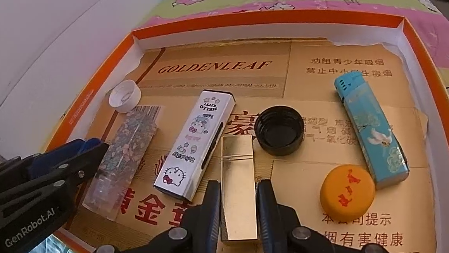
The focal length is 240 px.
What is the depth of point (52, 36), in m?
0.221
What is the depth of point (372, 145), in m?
0.122
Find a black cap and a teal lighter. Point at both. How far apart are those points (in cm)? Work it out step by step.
Black cap: at (278, 129), depth ≈ 14.5 cm
Teal lighter: at (370, 129), depth ≈ 12.7 cm
Difference in the image plane ≈ 5.4 cm
Depth difference = 14.5 - 12.7 = 1.8 cm
Straight-line distance = √(difference in the image plane² + depth difference²) = √(5.4² + 1.8²) = 5.7 cm
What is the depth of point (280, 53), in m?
0.208
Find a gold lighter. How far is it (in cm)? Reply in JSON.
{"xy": [238, 188], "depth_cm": 11.8}
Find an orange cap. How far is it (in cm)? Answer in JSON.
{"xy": [346, 189], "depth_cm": 11.0}
